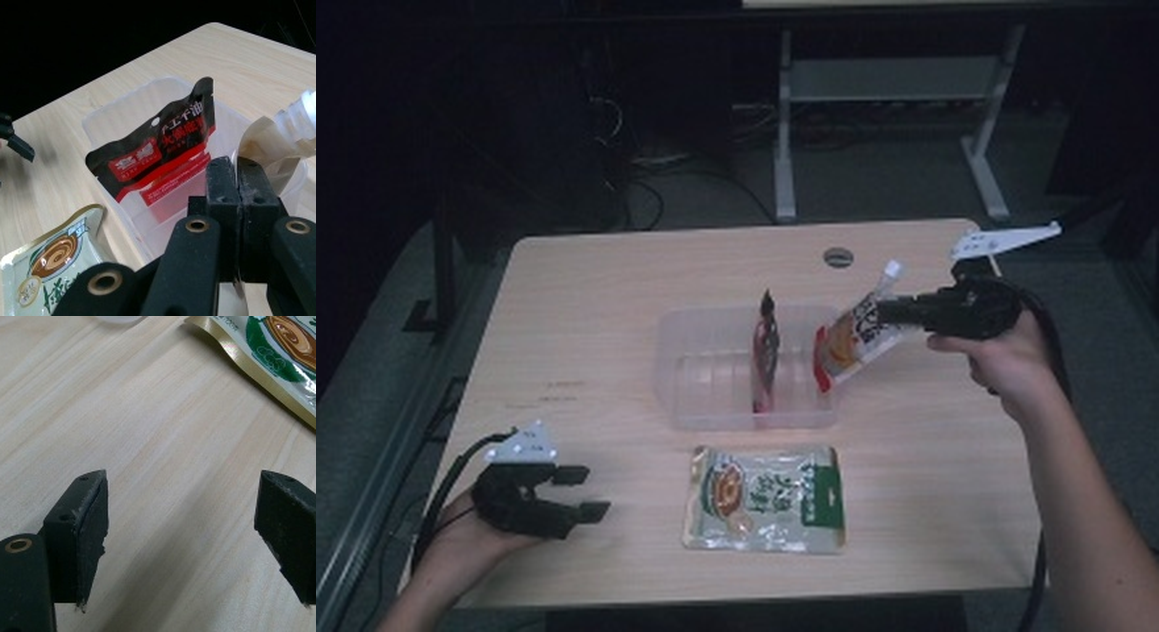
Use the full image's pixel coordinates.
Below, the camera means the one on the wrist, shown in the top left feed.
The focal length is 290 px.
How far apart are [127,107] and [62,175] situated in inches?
5.88

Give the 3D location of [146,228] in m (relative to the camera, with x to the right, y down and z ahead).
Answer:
(-0.009, 0.064, 0.265)

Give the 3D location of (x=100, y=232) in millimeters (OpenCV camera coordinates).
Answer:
(-64, 85, 342)

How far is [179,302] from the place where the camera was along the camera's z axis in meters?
0.047

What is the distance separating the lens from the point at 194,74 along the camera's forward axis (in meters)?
0.529

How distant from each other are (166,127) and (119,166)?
0.049 metres

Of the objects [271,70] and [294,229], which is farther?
[271,70]

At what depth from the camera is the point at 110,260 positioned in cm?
31.1

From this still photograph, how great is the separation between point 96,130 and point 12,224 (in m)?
0.166

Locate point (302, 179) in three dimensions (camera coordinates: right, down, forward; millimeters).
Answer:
(107, 16, 199)

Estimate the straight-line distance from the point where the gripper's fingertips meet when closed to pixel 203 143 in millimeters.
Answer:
152

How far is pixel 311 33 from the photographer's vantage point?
1.289 metres

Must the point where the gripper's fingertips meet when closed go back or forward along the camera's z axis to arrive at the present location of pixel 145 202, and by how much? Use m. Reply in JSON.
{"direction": "forward", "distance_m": 0.153}

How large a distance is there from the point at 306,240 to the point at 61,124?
0.522m

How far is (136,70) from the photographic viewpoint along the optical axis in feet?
1.979

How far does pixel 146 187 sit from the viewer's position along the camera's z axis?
0.257 meters

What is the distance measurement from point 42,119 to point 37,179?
16.6cm

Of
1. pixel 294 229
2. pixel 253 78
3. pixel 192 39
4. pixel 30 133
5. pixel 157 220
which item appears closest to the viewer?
pixel 294 229

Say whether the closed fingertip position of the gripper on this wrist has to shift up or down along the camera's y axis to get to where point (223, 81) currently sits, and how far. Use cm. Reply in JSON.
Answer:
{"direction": "up", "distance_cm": 14.0}

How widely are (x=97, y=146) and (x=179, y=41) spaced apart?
0.395m

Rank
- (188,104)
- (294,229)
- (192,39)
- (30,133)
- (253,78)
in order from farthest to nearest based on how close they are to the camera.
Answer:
(192,39)
(30,133)
(253,78)
(188,104)
(294,229)

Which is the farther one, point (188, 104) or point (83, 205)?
point (83, 205)

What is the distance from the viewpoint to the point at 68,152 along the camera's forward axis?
1.539 feet

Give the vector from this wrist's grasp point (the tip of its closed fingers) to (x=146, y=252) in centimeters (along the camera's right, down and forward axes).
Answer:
(-3.5, 7.5, 14.3)

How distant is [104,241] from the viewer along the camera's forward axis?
0.331 metres

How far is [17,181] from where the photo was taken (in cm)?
45.7

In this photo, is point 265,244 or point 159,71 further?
point 159,71
